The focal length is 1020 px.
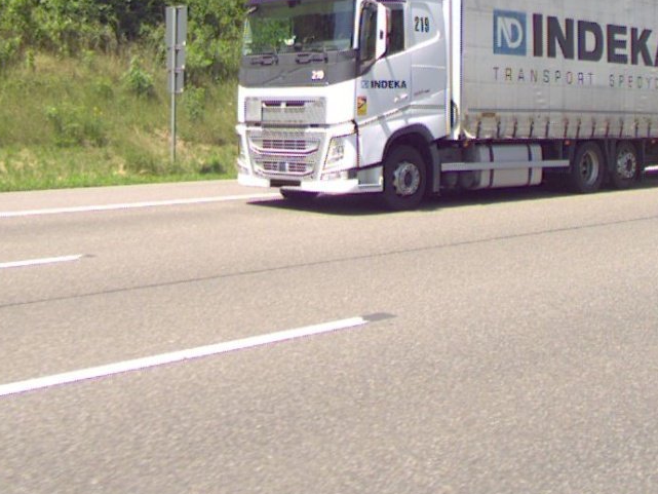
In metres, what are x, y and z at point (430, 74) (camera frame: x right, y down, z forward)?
(1.45, -2.40, 14.80)

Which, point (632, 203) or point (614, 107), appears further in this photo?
point (614, 107)

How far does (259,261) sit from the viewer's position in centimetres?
974

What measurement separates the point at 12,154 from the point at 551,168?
33.6 ft

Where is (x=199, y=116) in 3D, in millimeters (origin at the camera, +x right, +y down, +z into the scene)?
(-3094, -2967, 24003)

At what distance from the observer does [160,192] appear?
16707mm

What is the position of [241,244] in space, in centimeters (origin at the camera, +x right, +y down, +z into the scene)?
(-93, -3, 1079)

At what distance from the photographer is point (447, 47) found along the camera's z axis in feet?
49.4

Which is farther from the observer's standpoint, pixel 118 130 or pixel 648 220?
pixel 118 130

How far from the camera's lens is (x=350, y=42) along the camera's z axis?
14111 mm

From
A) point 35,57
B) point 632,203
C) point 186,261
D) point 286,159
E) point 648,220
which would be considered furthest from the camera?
point 35,57

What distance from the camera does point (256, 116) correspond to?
15.4 meters

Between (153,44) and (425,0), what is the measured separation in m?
12.8

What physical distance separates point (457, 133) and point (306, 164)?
2.45 meters

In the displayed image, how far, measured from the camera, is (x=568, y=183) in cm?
1836

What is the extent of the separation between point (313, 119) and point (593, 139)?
6.18 meters

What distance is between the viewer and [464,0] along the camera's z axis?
50.2 ft

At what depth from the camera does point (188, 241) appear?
10976 millimetres

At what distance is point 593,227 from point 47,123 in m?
12.4

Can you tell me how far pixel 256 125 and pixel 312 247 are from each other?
5.11 metres

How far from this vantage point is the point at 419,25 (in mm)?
14640

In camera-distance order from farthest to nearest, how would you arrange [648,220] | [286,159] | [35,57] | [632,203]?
1. [35,57]
2. [632,203]
3. [286,159]
4. [648,220]

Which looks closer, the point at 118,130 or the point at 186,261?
the point at 186,261
